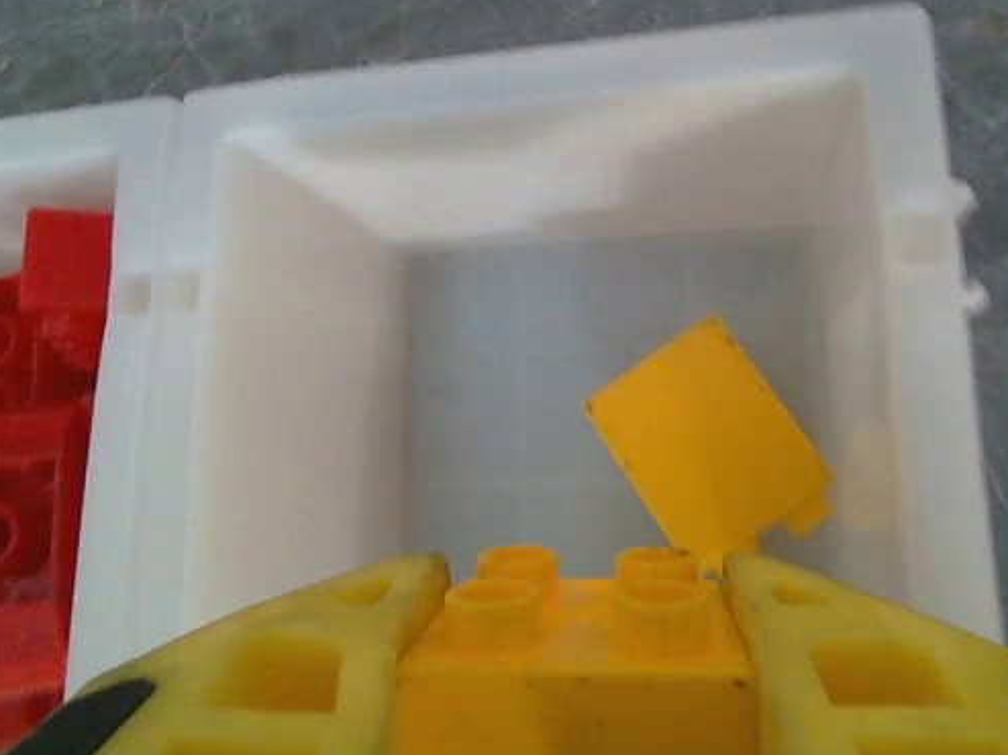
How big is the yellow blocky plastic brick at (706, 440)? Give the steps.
Real span ≈ 3.8 cm
Edge pixels: (649, 355), (764, 528)
Span in pixels = √((764 − 649)² + (528 − 355)²) = 208 px
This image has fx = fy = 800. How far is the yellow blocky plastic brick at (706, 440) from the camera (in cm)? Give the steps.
Distance = focal length × real span / span in pixels = 800 × 3.8 / 208 = 14.6 cm
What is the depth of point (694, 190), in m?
0.158
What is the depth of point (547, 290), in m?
0.193
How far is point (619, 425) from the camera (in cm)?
15.4
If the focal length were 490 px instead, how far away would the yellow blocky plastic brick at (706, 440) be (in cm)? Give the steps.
Distance = focal length × real span / span in pixels = 490 × 3.8 / 208 = 9.0 cm
